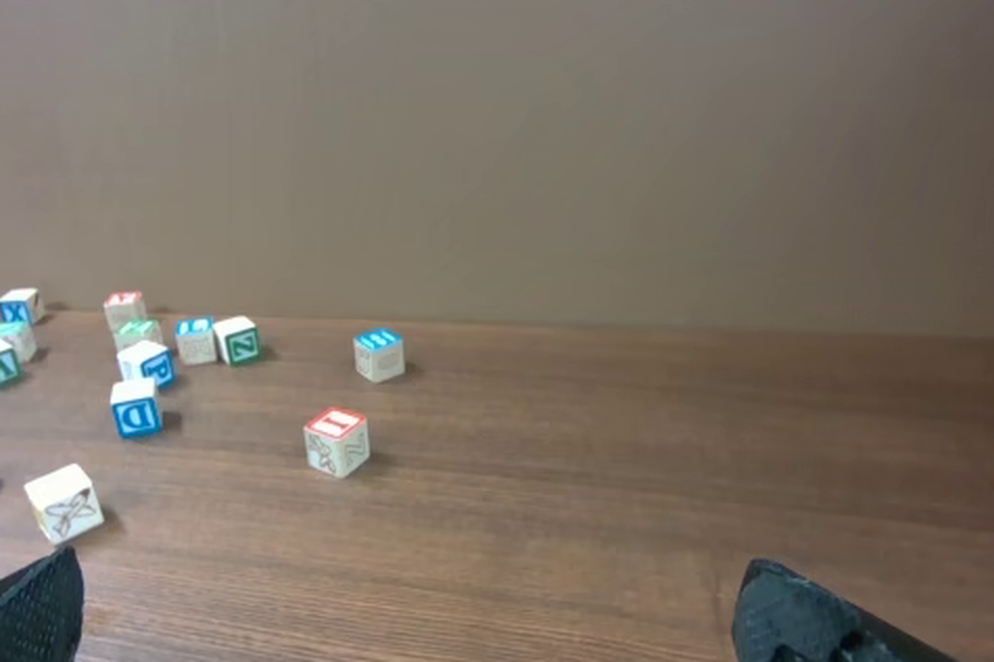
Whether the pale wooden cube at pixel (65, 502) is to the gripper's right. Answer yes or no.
No.
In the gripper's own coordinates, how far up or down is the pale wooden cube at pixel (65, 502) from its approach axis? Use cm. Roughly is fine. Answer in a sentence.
The gripper should go 17 centimetres down.
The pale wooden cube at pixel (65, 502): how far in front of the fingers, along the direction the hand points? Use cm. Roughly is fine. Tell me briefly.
About 23 centimetres along the axis.
